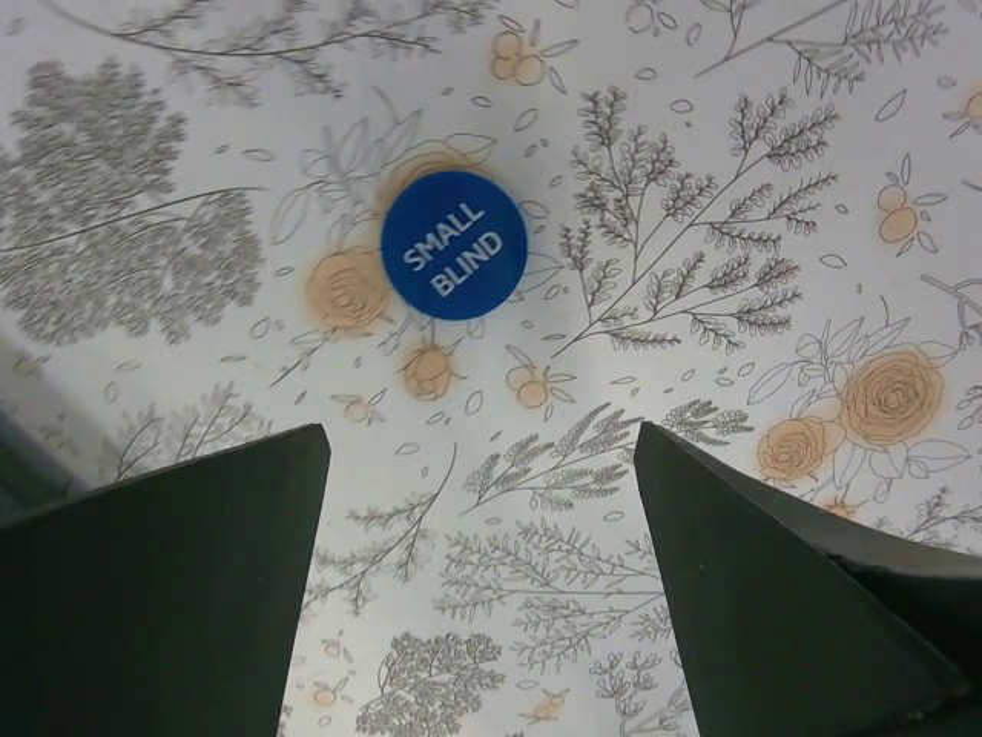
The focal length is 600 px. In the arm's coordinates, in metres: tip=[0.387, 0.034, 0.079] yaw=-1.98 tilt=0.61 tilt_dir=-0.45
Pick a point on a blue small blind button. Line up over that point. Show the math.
Blue small blind button: pixel (454, 238)
Spot straight below the gripper: (475, 368)
Error right in the picture ≈ -0.007 m
Error up in the picture ≈ 0.046 m
Picture right, in the arm's axes = (cos(yaw), sin(yaw)) = (cos(-1.98), sin(-1.98)) = (-0.398, -0.917)
Picture up, in the arm's axes = (-sin(yaw), cos(yaw)) = (0.917, -0.398)
Move = error right × picture right + error up × picture up = -0.007 × (-0.398, -0.917) + 0.046 × (0.917, -0.398) = (0.045, -0.012) m
Target = tip + move = (0.387, 0.034) + (0.045, -0.012) = (0.432, 0.022) m
Length of the move = √(0.045² + (-0.012)²) = 0.047 m
Lined up already (within 0.02 m)? 0.047 ≥ 0.02, so no
